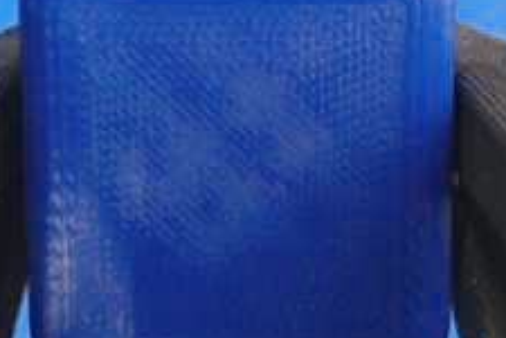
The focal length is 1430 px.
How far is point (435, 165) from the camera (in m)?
0.129
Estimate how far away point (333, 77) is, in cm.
12.7
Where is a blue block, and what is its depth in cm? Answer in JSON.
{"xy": [237, 140], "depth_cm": 12.8}
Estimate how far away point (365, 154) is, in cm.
12.8
